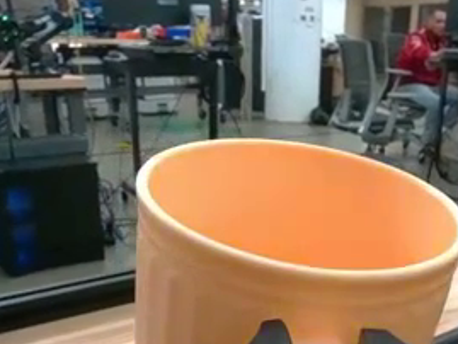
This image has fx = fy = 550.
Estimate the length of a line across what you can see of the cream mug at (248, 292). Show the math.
Actual size ≈ 7.2 cm
Endpoints: (137, 292), (448, 292)
Size in pixels = 448 - 137 = 311 px
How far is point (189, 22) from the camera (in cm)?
321.3
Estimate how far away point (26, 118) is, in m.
2.98
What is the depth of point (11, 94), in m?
2.75
